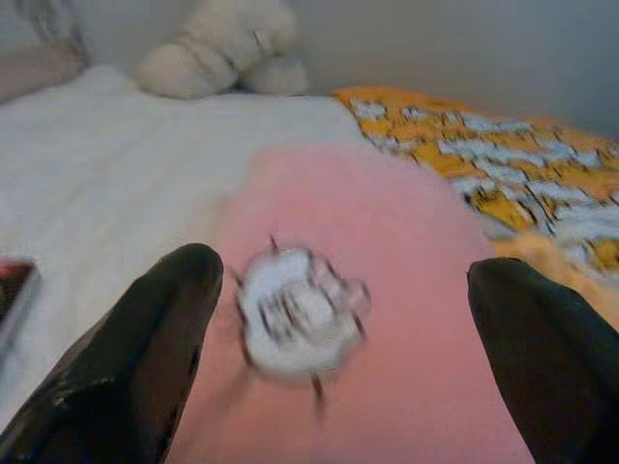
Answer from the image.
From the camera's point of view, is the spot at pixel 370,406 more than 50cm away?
Nope
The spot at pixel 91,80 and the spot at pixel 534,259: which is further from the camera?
spot at pixel 91,80
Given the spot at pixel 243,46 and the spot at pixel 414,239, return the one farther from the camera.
spot at pixel 243,46
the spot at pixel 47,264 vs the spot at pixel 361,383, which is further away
spot at pixel 47,264
